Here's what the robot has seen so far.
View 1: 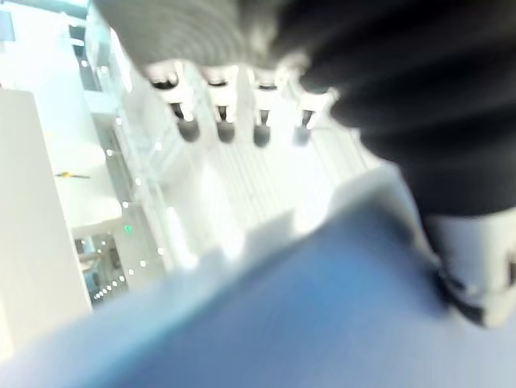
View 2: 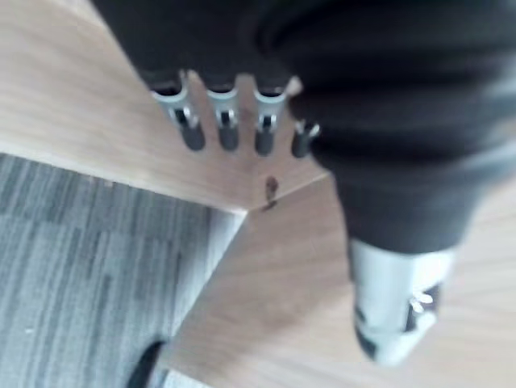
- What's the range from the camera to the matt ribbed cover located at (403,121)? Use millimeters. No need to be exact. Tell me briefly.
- Estimated at 38mm.
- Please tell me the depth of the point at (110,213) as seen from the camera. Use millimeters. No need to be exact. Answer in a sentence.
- I'd estimate 559mm.
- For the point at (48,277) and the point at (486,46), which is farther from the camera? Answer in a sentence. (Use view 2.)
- That's the point at (48,277).
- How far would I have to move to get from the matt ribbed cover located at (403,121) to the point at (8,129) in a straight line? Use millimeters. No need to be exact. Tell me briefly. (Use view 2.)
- Roughly 621mm in a straight line.
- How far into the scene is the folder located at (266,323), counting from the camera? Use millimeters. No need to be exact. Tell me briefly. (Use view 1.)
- Depth: 99mm.
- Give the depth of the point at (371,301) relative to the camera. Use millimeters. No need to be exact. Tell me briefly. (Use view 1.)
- Close to 120mm.
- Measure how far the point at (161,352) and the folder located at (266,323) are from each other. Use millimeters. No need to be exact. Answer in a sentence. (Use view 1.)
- My estimate is 40mm.
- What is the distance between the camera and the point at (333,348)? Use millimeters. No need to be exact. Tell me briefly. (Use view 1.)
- Close to 103mm.
